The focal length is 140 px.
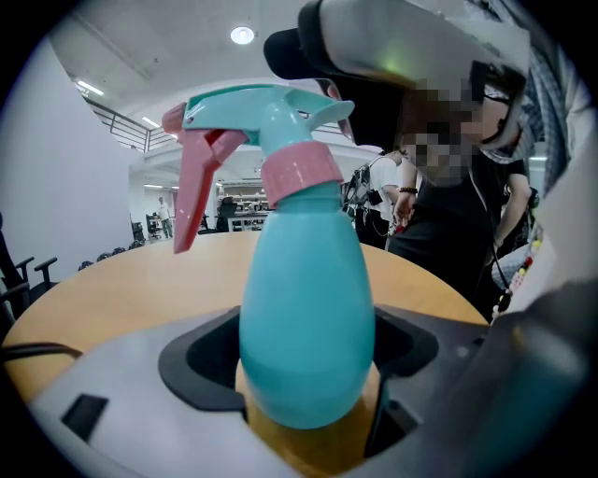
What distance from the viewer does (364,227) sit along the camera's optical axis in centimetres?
120.6

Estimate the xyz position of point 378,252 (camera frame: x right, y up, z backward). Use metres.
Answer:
(0.268, -0.047, -0.443)

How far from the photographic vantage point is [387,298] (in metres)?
0.202

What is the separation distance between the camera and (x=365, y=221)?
1.190 metres

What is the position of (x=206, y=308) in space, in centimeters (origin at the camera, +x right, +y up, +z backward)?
(-13.7, -10.2, -17.2)

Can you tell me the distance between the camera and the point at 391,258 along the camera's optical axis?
0.378 meters

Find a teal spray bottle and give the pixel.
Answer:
(305, 309)

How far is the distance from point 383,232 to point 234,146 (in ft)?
4.541

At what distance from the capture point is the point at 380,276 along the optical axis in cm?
27.4

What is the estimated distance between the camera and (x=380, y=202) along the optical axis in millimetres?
1051

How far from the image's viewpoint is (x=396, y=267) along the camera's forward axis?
31.3cm

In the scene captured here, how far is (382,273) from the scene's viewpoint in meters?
0.290
